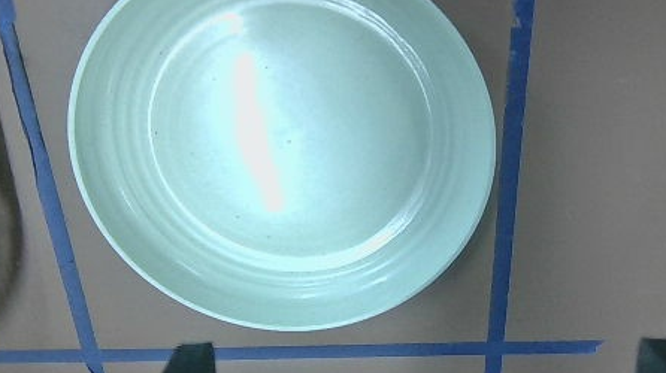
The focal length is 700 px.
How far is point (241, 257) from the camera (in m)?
0.365
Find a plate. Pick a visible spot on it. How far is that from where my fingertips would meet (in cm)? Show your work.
Where the fingertips would meet: at (424, 356), depth ~ 15.9 cm
Plate: at (281, 127), depth ~ 33.6 cm
Ahead = object depth - fingertip depth = 33.6 - 15.9 = 17.7 cm
Right of the fingertips ~ -5.6 cm
Down from the fingertips ~ -6.7 cm
Distance = sqrt(ahead**2 + right**2 + down**2) = sqrt(17.7**2 + (-5.6)**2 + (-6.7)**2) = 19.7 cm
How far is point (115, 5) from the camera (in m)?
0.288
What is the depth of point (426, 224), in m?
0.352
